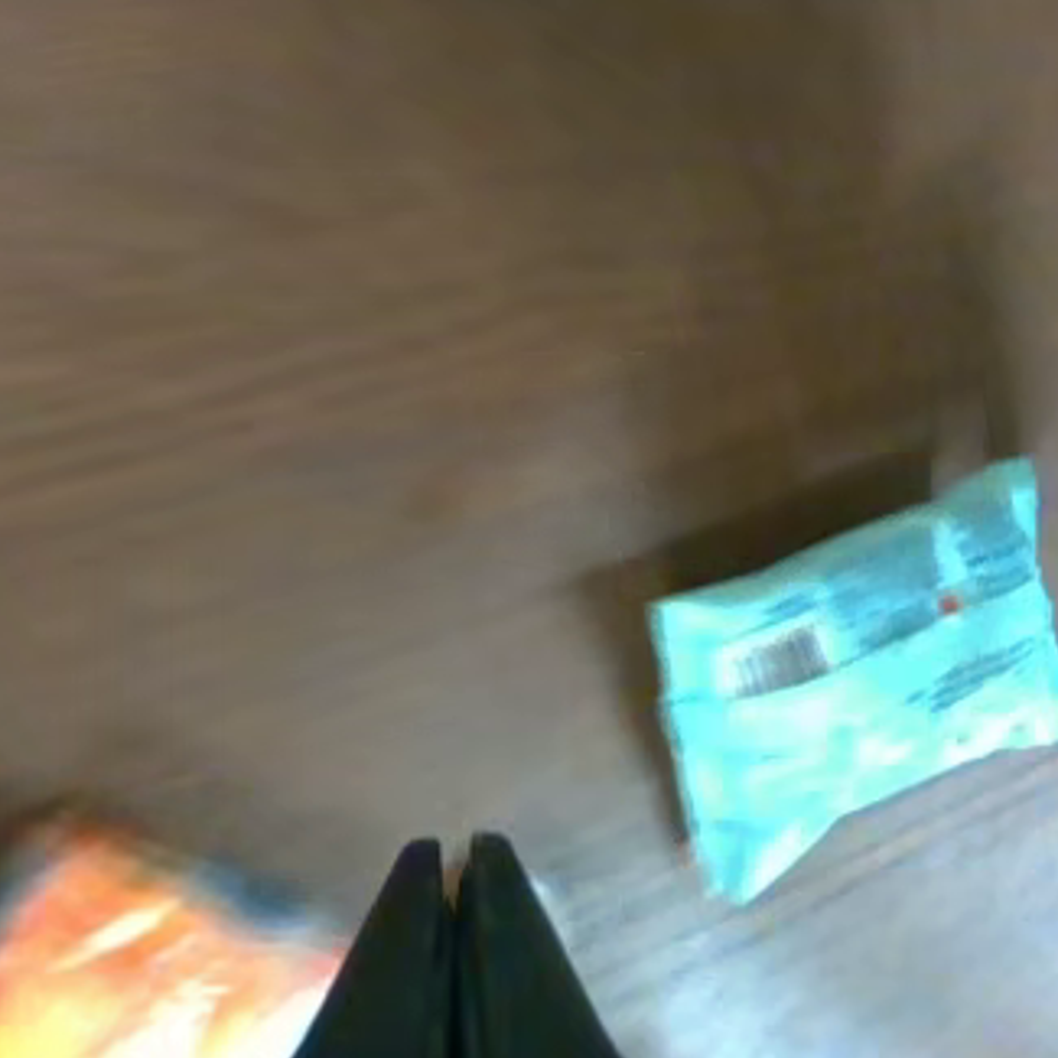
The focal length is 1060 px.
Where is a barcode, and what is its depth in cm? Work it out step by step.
Position in the image: (776, 662)
Opposite edges: (721, 679), (817, 649)
Size in pixels = sqrt((817 - 721)**2 + (679 - 649)**2) = 101 px
Actual size ~ 2.6 cm
Depth = focal length * actual size / size in pixels = 1060 * 2.6 / 101 = 27.3 cm
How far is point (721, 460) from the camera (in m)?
0.280
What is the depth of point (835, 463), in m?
0.296
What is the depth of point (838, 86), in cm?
28.9
